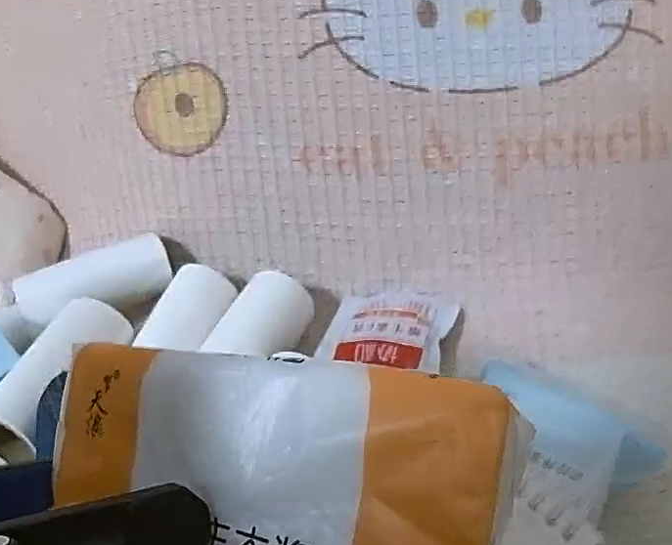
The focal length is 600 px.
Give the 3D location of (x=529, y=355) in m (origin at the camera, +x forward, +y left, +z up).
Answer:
(0.343, -0.115, -0.046)

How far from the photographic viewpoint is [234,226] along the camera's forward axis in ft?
1.441

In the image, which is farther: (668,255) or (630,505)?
(668,255)

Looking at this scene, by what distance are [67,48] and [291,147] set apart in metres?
0.189

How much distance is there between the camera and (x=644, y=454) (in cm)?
26.5

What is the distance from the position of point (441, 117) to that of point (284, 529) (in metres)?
0.315

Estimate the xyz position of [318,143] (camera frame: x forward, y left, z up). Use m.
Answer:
(0.401, 0.011, 0.088)

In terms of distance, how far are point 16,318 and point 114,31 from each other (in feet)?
0.715

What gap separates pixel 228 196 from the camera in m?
0.433

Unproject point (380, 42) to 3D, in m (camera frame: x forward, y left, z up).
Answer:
(0.362, -0.027, 0.148)

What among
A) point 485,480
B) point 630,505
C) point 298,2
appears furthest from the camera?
point 298,2

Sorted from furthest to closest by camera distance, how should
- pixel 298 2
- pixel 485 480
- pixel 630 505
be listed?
pixel 298 2, pixel 630 505, pixel 485 480

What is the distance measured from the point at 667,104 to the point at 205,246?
1.134 feet

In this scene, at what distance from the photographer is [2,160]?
451 mm

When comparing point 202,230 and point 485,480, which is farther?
point 202,230

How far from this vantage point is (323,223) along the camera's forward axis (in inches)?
16.58

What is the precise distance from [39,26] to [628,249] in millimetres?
452

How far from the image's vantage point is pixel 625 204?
377mm

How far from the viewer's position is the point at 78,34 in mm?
395

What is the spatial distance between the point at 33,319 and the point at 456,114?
319mm

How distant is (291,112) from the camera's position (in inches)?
15.62

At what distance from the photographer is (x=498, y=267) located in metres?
0.396
